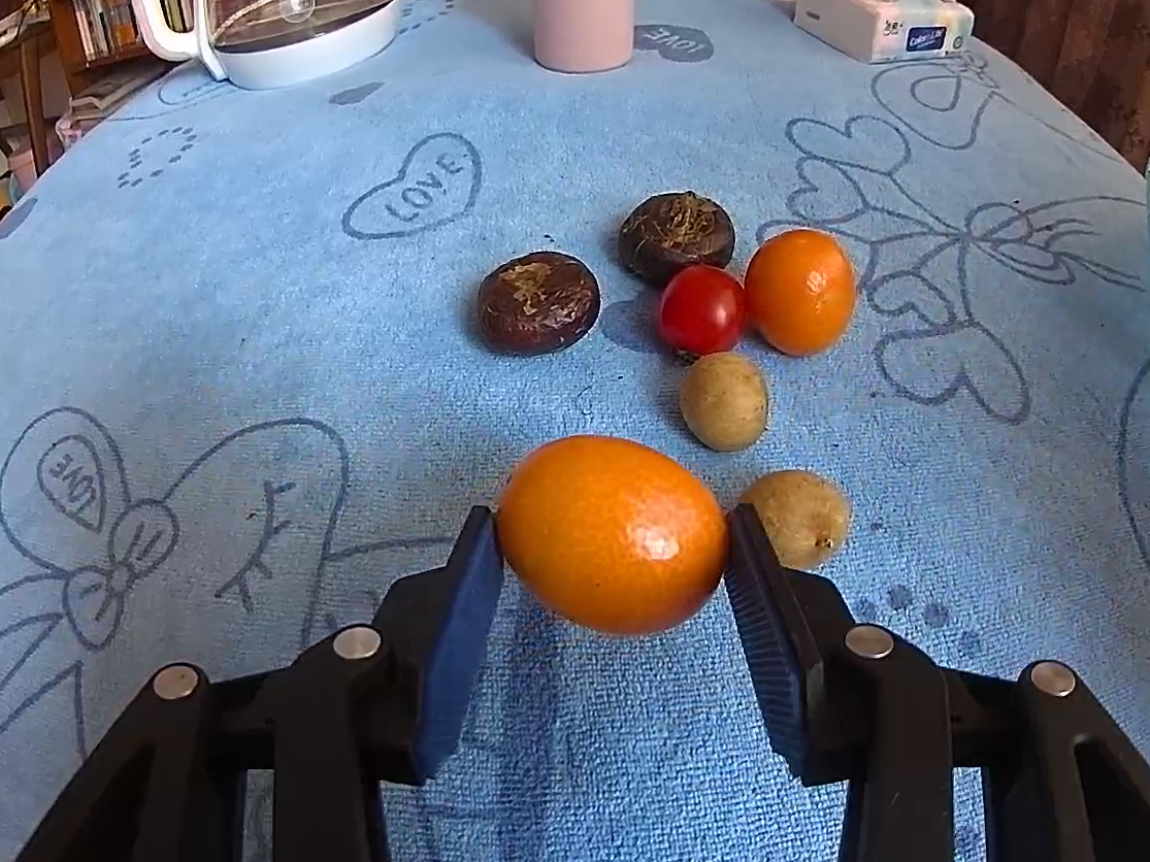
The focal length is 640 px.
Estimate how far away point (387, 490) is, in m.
0.165
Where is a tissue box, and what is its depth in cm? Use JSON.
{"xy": [914, 20], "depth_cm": 38.4}
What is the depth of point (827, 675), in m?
0.071
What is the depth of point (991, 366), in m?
0.201
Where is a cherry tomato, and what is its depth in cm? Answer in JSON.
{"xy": [701, 304], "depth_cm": 18.9}
